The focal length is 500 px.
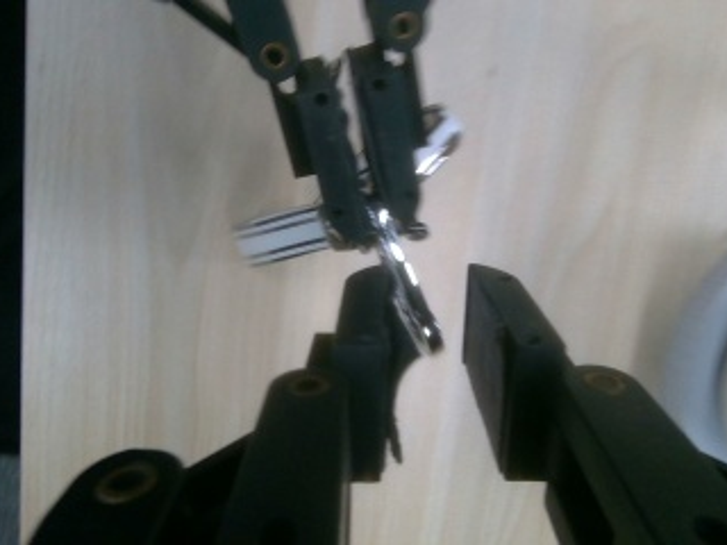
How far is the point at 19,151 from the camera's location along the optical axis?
0.758ft

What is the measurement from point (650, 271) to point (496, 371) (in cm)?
19.8

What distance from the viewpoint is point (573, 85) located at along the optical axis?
21.5 centimetres

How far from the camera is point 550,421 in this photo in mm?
72

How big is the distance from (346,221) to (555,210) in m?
0.160

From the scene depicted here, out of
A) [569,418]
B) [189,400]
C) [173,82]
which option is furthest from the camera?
[189,400]

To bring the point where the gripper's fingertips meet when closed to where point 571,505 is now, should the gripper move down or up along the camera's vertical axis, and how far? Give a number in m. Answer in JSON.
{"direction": "down", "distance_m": 0.025}

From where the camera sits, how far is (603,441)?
56 millimetres

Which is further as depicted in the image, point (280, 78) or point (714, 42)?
point (714, 42)

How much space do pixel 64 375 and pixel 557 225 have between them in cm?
23.4

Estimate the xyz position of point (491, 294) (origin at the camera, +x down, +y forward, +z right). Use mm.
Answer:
(4, 87, 23)

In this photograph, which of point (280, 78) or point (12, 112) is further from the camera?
point (12, 112)

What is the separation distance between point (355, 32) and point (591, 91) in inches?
4.24

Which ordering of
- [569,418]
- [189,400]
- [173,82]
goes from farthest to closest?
[189,400], [173,82], [569,418]

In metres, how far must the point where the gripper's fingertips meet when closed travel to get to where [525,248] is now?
0.133

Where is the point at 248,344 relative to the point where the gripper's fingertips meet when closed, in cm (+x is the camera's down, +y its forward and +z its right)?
(2.6, 11.8, -6.6)

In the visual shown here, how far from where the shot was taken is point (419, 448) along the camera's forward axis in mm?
248

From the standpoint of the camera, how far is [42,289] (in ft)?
0.706

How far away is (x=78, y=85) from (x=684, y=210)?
271 mm

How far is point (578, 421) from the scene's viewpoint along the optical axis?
62 mm

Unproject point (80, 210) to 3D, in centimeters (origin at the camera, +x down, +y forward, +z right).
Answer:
(-2.6, 20.8, -11.7)

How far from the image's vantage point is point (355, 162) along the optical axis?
0.092m

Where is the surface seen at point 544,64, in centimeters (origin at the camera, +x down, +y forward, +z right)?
(-9.1, 21.3, 8.0)

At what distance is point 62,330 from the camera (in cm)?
22.0

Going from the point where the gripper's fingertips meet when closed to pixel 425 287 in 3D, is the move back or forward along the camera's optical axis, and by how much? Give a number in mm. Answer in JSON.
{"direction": "forward", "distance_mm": 116}

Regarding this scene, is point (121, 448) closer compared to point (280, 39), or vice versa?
point (280, 39)

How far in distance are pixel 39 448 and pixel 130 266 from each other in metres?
0.098
